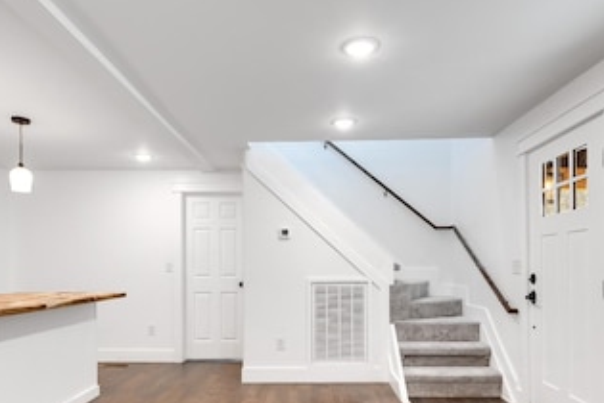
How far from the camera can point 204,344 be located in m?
5.74

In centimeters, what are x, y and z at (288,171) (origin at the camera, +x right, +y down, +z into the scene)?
(-12, -25, 494)

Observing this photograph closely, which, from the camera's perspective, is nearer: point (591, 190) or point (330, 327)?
point (591, 190)

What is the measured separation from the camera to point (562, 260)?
3249 mm

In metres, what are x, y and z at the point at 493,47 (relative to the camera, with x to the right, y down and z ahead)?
(1.02, -0.79, 2.74)

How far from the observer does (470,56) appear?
2.85 metres

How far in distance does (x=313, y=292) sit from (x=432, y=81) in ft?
7.53

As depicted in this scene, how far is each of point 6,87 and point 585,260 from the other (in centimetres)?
384

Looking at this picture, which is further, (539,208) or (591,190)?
(539,208)

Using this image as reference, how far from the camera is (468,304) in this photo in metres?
4.82

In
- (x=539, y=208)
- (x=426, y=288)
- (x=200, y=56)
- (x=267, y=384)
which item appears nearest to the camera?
(x=200, y=56)

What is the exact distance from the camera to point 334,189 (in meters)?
5.92

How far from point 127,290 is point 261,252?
6.71 ft

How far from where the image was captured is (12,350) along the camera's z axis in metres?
3.05

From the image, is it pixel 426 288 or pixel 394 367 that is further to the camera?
pixel 426 288

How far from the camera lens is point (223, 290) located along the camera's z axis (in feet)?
19.1

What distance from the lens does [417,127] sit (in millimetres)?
4197

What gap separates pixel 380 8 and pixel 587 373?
7.91 ft

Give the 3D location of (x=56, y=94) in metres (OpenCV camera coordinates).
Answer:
(-1.65, -0.68, 3.51)

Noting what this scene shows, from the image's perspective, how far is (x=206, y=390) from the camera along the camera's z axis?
4.31 m

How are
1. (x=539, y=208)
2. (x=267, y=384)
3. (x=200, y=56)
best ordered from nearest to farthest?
(x=200, y=56), (x=539, y=208), (x=267, y=384)

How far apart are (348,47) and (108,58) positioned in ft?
4.33

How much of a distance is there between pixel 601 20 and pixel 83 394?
4257mm
